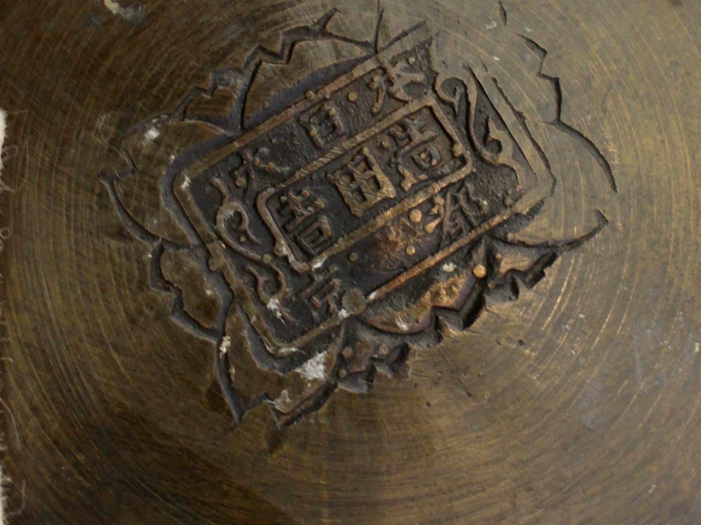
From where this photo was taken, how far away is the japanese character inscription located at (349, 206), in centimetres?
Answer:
8.8 centimetres.
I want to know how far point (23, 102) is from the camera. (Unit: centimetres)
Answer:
Maybe 8.5 centimetres.
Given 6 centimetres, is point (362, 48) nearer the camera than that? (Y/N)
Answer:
N
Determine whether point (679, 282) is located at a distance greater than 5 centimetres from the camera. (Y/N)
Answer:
Y
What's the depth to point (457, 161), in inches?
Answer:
About 3.5 inches from the camera.
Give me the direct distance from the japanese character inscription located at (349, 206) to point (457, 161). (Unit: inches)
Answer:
About 0.3 inches apart.
